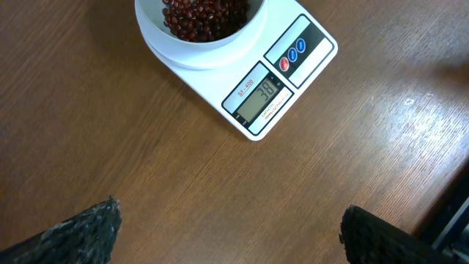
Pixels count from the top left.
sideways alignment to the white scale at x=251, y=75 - Right 19 mm
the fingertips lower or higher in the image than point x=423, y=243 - Higher
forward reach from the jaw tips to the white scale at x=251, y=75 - 200 mm
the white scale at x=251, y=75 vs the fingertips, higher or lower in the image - Higher
